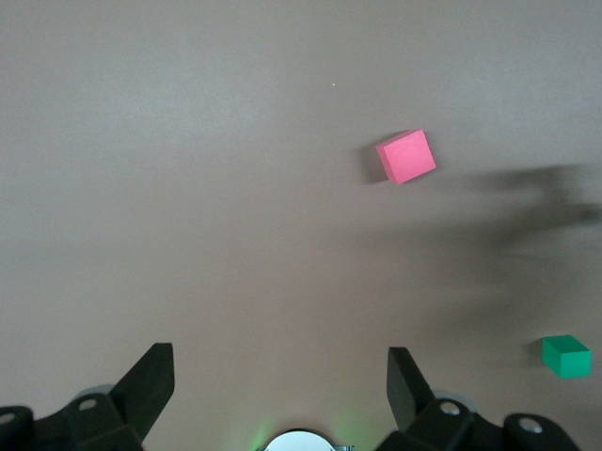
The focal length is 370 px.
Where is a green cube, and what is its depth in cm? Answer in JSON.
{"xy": [565, 357], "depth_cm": 60.1}
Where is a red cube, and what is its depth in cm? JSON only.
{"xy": [406, 156], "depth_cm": 51.6}
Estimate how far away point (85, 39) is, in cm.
53.8
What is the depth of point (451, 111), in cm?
55.7
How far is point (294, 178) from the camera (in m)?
0.585
